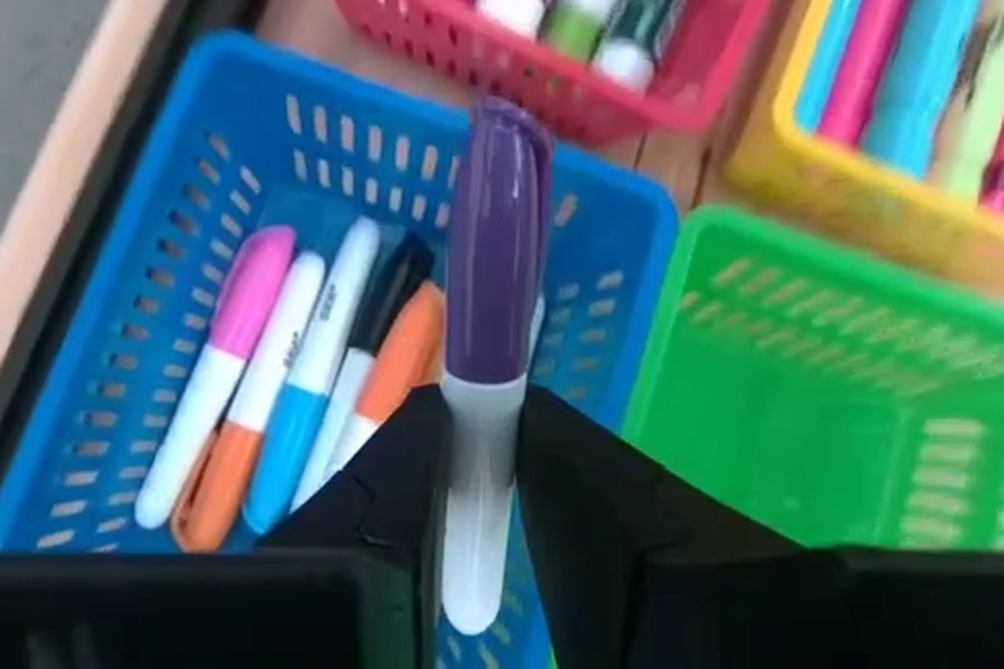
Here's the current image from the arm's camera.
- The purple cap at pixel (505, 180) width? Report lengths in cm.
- 1.3 cm
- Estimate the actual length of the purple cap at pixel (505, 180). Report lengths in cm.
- 3.8 cm
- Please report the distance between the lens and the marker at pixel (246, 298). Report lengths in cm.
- 18.1 cm
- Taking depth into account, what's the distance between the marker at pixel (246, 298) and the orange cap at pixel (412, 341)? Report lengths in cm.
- 4.7 cm
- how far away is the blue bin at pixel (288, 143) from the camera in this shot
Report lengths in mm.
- 176 mm
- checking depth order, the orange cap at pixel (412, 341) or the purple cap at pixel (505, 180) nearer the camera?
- The purple cap
